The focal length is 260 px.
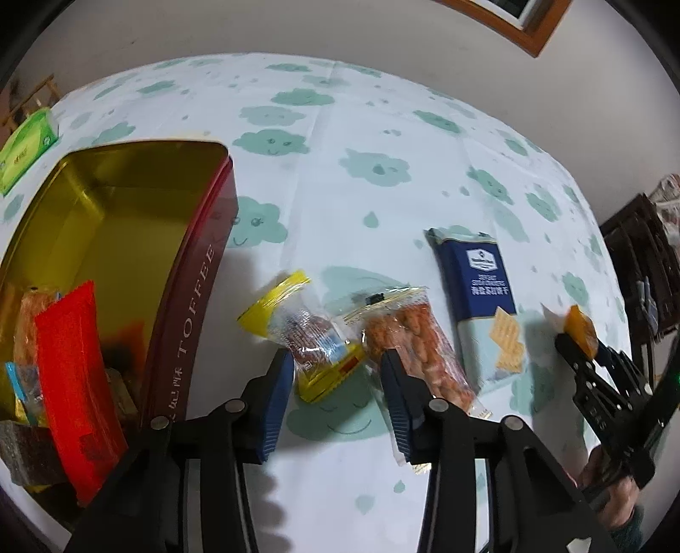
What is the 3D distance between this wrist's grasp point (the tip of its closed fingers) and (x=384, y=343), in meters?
0.025

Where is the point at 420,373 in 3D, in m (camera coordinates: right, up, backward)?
(0.043, -0.044, -0.128)

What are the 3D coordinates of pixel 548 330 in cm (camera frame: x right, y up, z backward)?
(19.4, -3.8, -18.5)

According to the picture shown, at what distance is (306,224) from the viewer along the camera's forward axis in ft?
0.559

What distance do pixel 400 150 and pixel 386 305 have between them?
0.563ft

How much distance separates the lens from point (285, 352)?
10.4cm

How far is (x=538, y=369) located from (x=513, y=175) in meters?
0.259

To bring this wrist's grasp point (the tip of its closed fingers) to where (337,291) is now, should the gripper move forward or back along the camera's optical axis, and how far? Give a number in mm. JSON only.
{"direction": "forward", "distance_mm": 26}

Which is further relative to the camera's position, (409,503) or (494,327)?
(494,327)

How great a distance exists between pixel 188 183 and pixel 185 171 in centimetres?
1.2

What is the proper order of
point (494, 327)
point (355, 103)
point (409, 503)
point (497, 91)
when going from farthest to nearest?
point (497, 91), point (355, 103), point (494, 327), point (409, 503)

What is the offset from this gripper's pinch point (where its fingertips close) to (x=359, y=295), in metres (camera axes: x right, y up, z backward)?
(0.013, 0.031, -0.028)

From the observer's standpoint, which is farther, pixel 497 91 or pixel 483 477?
pixel 497 91

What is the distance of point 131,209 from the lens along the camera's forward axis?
5.71 inches

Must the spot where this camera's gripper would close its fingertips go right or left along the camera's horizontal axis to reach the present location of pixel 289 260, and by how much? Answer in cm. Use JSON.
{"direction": "left", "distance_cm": 3.0}

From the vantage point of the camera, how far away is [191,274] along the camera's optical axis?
105 millimetres

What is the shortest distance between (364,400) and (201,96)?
34.9 cm

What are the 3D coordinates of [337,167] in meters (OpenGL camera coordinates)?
(-0.001, 0.100, -0.199)

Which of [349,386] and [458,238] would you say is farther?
[458,238]

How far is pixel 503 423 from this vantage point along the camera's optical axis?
0.061m

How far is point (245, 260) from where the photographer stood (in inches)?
5.98

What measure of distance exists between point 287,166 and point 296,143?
0.112 ft

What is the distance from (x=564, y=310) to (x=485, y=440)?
24.2 cm

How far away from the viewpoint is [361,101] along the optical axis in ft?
0.846

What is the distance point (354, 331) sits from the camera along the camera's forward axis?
0.467 ft

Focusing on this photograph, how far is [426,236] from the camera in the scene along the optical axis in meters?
0.189

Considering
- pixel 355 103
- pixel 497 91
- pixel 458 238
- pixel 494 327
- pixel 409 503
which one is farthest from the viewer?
pixel 497 91
